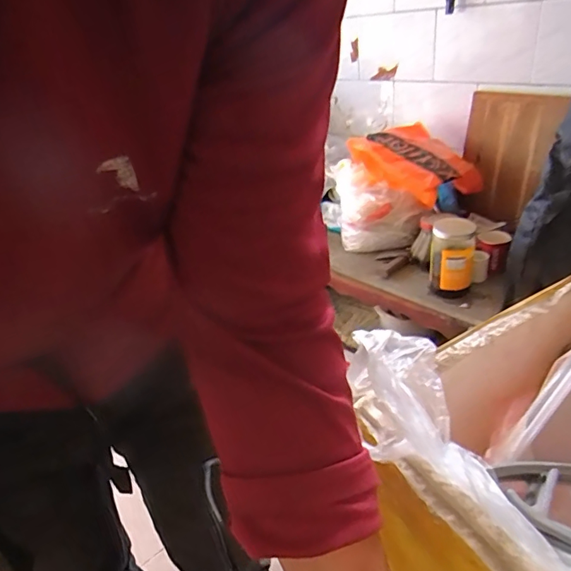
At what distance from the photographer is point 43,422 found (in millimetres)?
468

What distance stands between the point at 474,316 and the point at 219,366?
35.35 inches

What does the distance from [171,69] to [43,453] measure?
0.438 meters

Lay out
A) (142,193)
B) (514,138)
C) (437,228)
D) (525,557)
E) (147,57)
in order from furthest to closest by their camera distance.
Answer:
(514,138) > (437,228) > (525,557) > (142,193) > (147,57)

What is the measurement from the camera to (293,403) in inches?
11.44

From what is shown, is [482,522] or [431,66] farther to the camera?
[431,66]

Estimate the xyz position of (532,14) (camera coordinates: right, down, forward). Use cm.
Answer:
(67.8, -74.3, 128.7)

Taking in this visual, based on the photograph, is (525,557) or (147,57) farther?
(525,557)

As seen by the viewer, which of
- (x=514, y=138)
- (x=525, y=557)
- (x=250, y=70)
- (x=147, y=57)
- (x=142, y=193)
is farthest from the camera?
(x=514, y=138)

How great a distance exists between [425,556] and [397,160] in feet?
3.497

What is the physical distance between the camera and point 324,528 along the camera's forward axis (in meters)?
0.287

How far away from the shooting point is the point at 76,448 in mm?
480

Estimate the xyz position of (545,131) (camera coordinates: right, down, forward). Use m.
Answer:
(0.699, -0.416, 1.264)

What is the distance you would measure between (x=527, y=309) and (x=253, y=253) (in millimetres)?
382

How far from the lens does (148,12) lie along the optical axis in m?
0.166

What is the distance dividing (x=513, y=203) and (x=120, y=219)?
1367mm

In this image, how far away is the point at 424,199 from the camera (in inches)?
48.76

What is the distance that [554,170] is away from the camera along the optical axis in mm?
1056

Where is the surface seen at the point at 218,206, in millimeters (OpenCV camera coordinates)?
(-34, -40, 237)

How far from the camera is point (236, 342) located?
289 mm

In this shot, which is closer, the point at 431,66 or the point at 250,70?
the point at 250,70

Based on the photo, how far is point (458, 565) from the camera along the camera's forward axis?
0.309 meters

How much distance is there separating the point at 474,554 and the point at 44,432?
0.401 m
